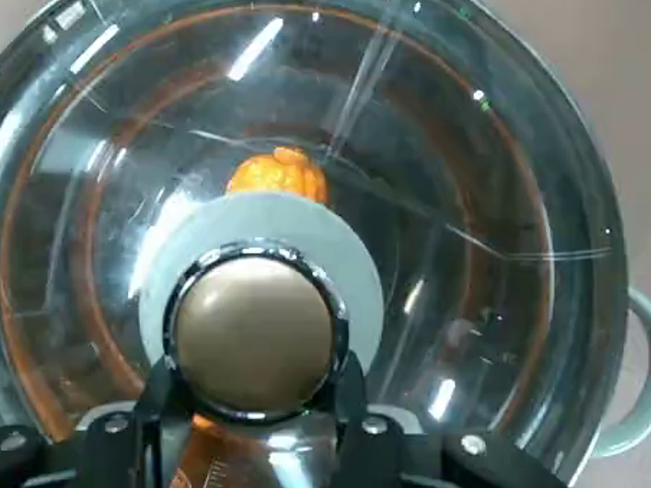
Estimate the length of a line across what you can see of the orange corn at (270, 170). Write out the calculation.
Physical size: about 3.7 cm
Opposite edges: (237, 167), (324, 176)
Size in pixels = sqrt((324 - 237)^2 + (176 - 167)^2) = 87 px
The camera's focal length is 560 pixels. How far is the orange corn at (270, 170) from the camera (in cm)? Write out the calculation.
Distance = focal length * physical size / size in pixels = 560 * 3.7 / 87 = 23.8 cm
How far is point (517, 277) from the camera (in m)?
0.197
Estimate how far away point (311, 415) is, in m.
0.135
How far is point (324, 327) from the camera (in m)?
0.132
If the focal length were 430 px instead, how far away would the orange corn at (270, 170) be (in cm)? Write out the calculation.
Distance = focal length * physical size / size in pixels = 430 * 3.7 / 87 = 18.3 cm
